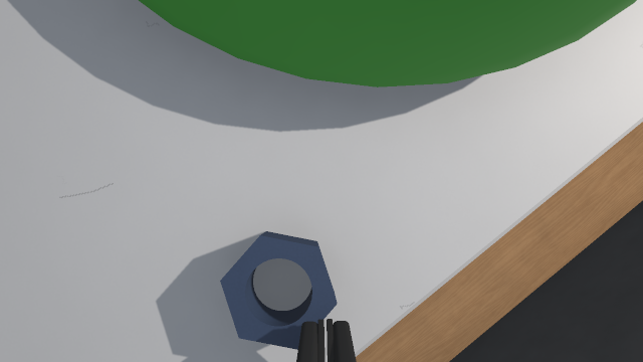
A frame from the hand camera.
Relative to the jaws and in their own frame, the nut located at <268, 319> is 2 cm left, 0 cm up and 1 cm forward.
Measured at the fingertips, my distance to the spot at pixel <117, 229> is 8 cm.
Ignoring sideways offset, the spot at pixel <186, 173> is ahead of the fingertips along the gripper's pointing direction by 4 cm.
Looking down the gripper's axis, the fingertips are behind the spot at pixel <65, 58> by 6 cm.
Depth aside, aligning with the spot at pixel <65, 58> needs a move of 9 cm left and 7 cm up.
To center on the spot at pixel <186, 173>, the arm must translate left.
